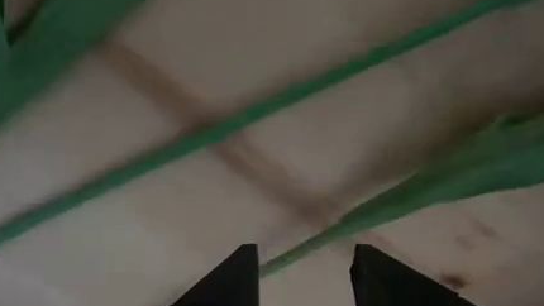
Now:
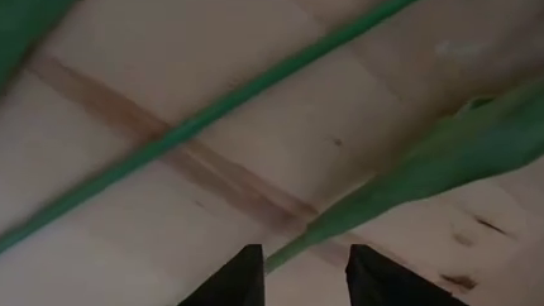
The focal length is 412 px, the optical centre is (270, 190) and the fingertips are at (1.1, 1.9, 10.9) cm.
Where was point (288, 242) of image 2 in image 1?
[311, 236]
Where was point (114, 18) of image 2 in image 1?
[185, 13]
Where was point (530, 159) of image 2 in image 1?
out of view
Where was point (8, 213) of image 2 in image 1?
[54, 183]
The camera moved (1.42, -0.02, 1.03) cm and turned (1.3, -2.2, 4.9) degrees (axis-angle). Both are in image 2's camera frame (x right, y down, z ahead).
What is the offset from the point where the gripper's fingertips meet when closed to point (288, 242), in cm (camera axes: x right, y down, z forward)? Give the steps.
Match in image 1: (311, 236)
Lens distortion: small
Corrected for the turn = (311, 236) rotated by (-1.3, 2.2, -4.9) degrees = (331, 241)
Parallax in x = 331 - 288 = 43 px
Pixels from centre = 331 - 270 = 61 px
Depth = (focal length · move right - pixels from centre · move ahead) / parallax = (412 · 1.42 - 61 · 1.03) / 43 = (585.04 - 62.83) / 43 = 522.21 / 43 = 12.1 cm
Right of the camera = (x - centre x) · depth / focal length = (288 - 270) · 12.1 / 412 = 0.5 cm
Down from the camera = (y - centre y) · depth / focal length = (242 - 190) · 12.1 / 412 = 1.5 cm
Offset = (right, down, depth) - fingertips = (0.5, 1.5, 12.1) - (1.1, 1.9, 10.9) = (-0.6, -0.4, 1.2) cm
Between the fingers? maybe
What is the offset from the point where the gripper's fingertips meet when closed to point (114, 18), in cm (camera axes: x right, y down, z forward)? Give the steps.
Match in image 1: (185, 13)
Lens distortion: small
Corrected for the turn = (185, 13) rotated by (-1.3, 2.2, -4.9) degrees = (188, 32)
Parallax in x = 188 - 114 = 74 px
Pixels from centre = 188 - 270 = -82 px
Depth = (focal length · move right - pixels from centre · move ahead) / parallax = (412 · 1.42 - (-82) · 1.03) / 74 = (585.04 - (-84.46)) / 74 = 669.5 / 74 = 9.0 cm
Right of the camera = (x - centre x) · depth / focal length = (114 - 270) · 9.0 / 412 = -3.4 cm
Down from the camera = (y - centre y) · depth / focal length = (18 - 190) · 9.0 / 412 = -3.8 cm
Offset = (right, down, depth) - fingertips = (-3.4, -3.8, 9.0) - (1.1, 1.9, 10.9) = (-4.5, -5.7, -1.9) cm
Between the fingers? no
